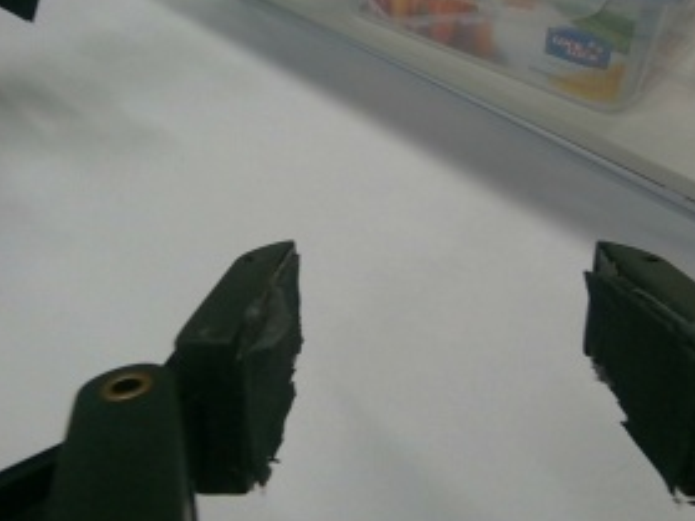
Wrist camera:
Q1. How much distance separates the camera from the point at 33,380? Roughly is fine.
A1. 22 centimeters.

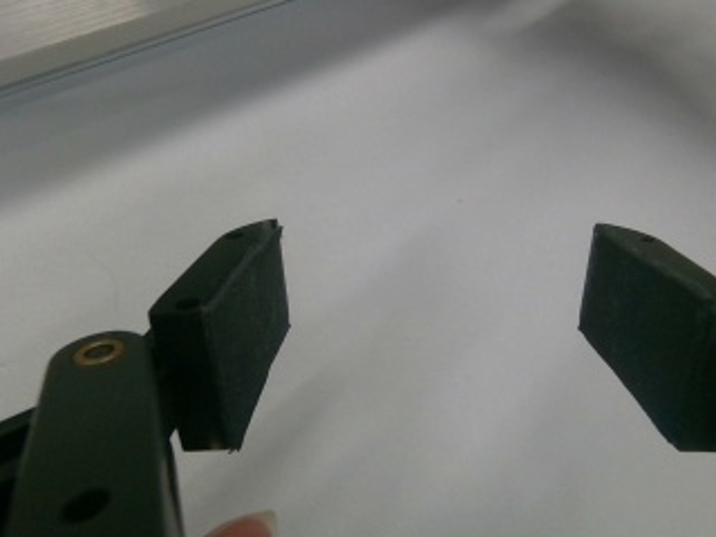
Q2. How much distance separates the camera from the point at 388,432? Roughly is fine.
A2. 14 centimeters.

